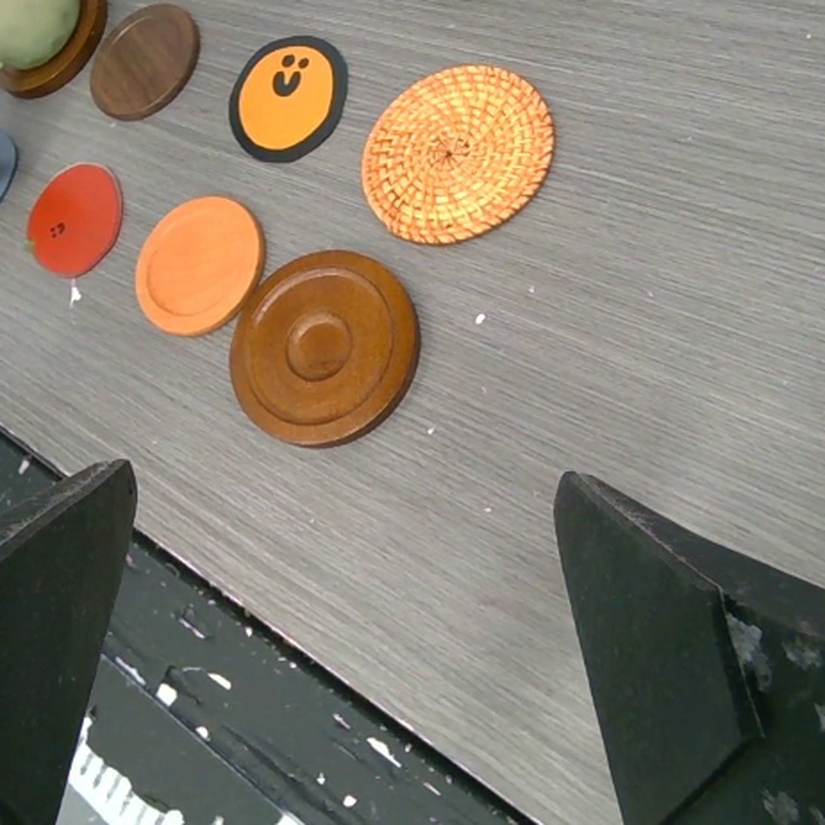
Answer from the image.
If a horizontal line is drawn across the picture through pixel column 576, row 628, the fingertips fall above it.
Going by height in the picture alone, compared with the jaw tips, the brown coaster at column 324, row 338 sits higher.
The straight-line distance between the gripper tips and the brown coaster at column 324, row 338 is 275 mm.
